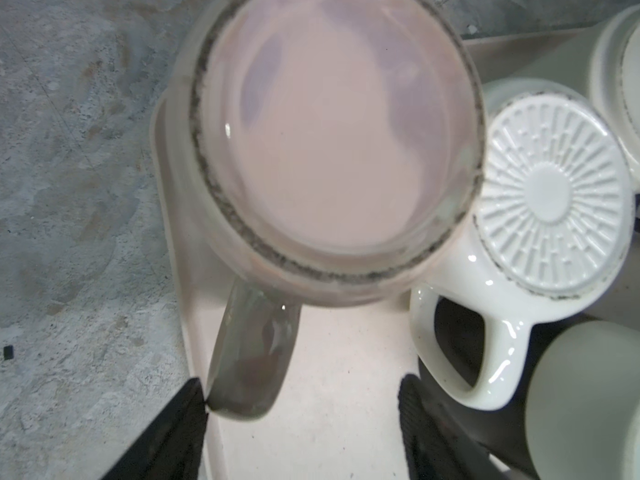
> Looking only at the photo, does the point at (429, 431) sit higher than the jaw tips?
No.
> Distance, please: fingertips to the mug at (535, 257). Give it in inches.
Approximately 3.7 in.
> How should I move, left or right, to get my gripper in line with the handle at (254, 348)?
Left, no doubt.
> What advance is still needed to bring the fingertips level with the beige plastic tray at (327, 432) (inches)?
Approx. 1.8 in.
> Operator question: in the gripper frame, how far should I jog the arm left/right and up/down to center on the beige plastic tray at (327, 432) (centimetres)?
You'd move 1.7 cm to the right and 10.1 cm down.
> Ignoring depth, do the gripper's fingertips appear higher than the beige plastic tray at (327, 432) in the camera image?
Yes.
